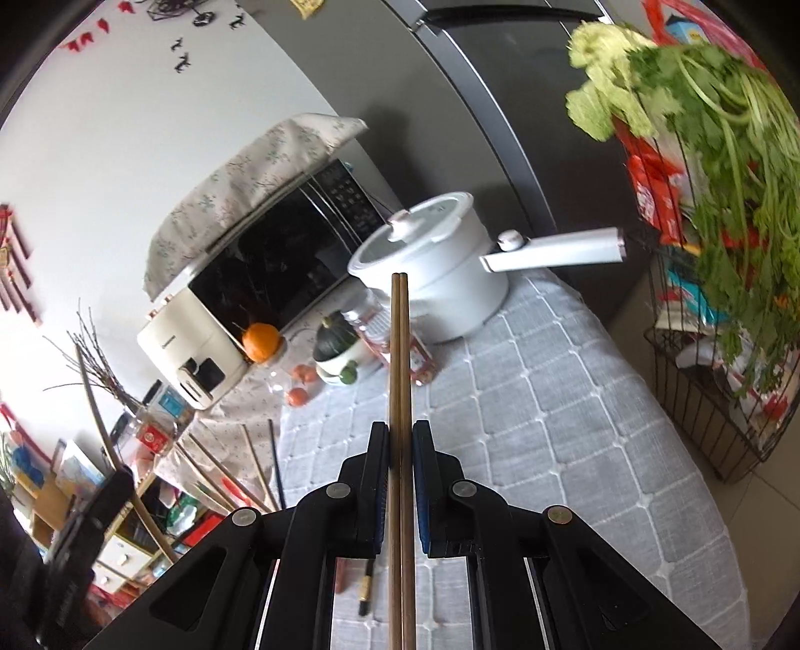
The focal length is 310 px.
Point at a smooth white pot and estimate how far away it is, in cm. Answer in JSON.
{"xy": [437, 242], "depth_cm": 38.7}
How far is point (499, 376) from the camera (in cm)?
39.4
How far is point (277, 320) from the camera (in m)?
0.67
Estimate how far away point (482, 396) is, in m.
0.39
